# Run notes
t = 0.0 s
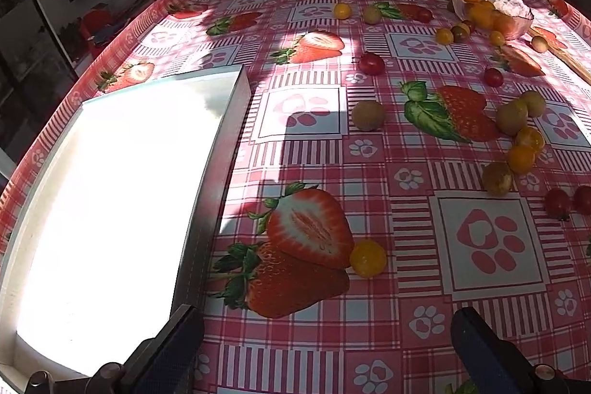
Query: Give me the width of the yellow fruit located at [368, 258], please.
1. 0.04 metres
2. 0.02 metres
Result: 2
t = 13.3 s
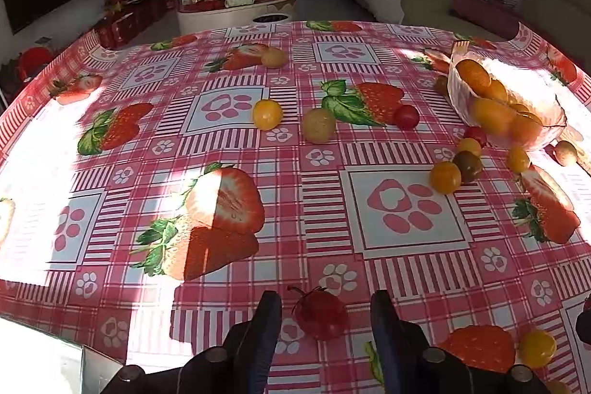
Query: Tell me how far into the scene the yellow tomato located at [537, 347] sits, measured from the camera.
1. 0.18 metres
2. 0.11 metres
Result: 2
